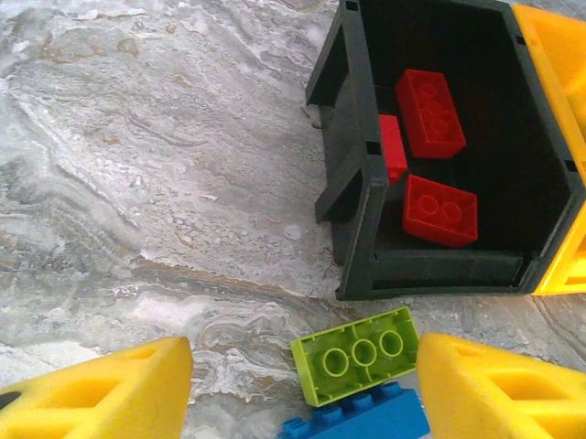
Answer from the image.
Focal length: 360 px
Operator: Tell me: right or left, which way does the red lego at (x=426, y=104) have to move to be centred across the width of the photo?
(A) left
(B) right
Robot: A
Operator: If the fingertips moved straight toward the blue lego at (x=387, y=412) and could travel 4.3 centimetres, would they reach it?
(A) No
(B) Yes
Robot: A
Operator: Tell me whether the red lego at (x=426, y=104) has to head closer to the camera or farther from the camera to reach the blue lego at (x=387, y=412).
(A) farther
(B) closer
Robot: B
